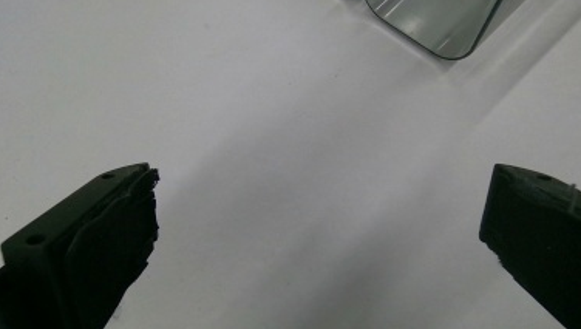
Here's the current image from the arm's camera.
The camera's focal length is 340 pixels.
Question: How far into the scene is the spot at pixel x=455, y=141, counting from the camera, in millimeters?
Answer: 141 millimeters

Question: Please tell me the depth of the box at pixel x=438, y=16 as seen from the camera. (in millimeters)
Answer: 148 millimeters

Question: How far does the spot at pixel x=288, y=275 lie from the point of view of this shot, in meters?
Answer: 0.136 meters

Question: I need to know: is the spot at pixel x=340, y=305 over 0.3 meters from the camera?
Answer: no

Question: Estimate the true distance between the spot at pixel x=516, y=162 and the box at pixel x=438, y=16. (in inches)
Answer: 2.8 inches

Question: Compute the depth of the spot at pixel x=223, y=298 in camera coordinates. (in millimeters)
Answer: 137 millimeters

